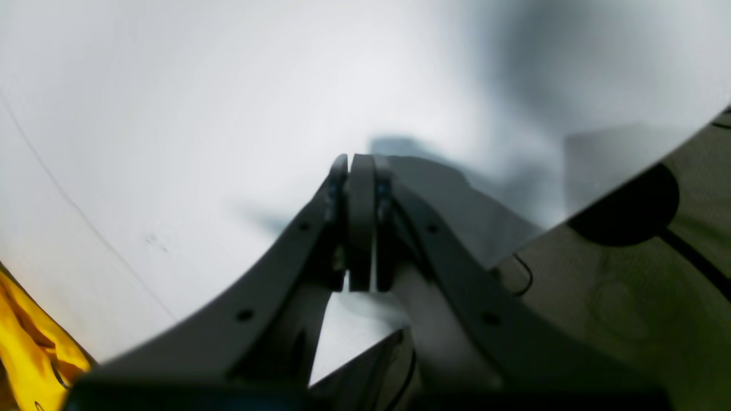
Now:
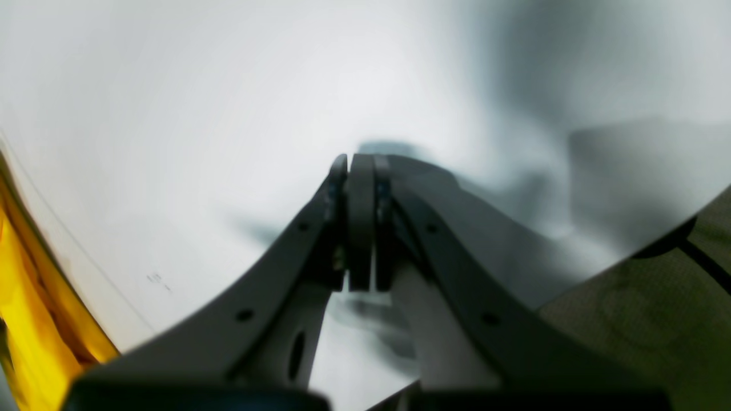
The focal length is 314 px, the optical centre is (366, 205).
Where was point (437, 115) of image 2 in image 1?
[443, 111]
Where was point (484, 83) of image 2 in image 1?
[487, 82]
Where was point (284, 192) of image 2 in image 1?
[294, 181]
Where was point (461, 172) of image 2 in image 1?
[462, 164]
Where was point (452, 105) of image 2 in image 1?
[457, 102]
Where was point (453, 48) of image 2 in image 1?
[460, 49]
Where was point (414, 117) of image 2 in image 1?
[421, 112]
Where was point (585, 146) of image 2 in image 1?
[578, 144]
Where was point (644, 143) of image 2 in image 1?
[631, 142]
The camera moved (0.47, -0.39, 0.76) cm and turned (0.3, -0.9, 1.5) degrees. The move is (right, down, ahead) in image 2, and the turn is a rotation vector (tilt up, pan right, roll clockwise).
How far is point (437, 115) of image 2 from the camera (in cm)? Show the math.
Match in image 1: (443, 111)
Lens distortion: small
Without the rotation = (443, 111) rotated by (-0.3, 0.9, -1.5) degrees = (446, 110)
Shift in x = 446 - 437 = 9 px, too small to triangulate
Depth ≈ 10.9 cm
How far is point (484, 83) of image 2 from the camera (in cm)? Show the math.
Match in image 1: (487, 82)
Lens distortion: small
Without the rotation = (487, 82) rotated by (-0.3, 0.9, -1.5) degrees = (489, 80)
Shift in x = 489 - 484 = 5 px, too small to triangulate
Depth ≈ 10.2 cm
